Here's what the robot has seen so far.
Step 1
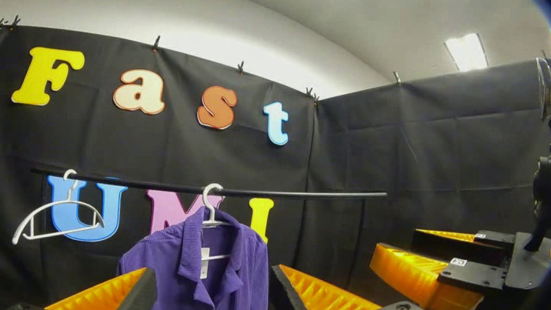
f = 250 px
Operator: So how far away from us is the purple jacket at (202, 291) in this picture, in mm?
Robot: 419 millimeters
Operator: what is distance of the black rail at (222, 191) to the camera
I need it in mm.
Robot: 528 millimeters
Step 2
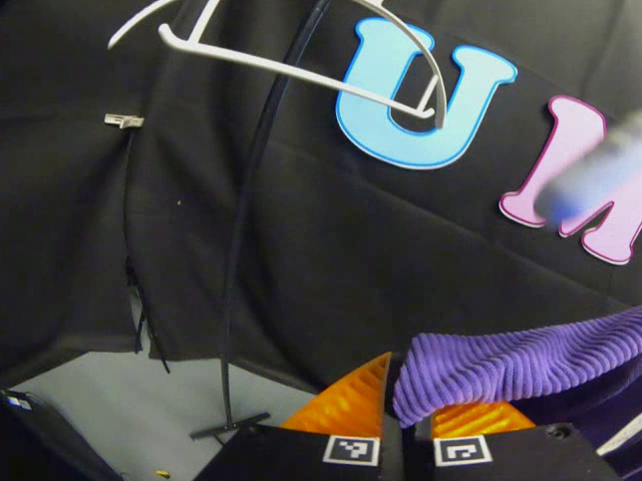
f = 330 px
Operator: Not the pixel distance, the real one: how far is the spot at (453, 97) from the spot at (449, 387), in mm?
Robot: 584 millimeters
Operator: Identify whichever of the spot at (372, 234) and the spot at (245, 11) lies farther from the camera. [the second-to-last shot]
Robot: the spot at (245, 11)
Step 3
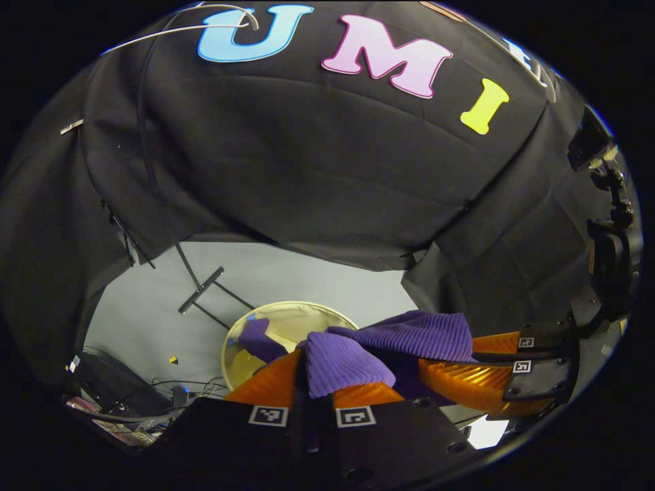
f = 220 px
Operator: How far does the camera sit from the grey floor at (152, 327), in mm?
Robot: 697 millimeters
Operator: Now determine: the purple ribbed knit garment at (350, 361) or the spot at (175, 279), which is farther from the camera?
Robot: the spot at (175, 279)
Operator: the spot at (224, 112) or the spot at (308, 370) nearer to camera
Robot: the spot at (308, 370)
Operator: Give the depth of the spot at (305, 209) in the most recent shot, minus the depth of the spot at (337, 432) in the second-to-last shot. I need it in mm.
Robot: 671 millimeters
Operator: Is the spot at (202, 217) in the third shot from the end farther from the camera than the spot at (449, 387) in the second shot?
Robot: yes
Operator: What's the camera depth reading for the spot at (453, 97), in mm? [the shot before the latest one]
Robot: 503 millimeters
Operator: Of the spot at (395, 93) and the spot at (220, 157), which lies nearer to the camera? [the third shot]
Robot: the spot at (395, 93)
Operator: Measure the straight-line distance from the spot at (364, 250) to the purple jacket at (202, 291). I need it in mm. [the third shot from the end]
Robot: 784 millimeters
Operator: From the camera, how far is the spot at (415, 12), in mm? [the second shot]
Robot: 456 millimeters
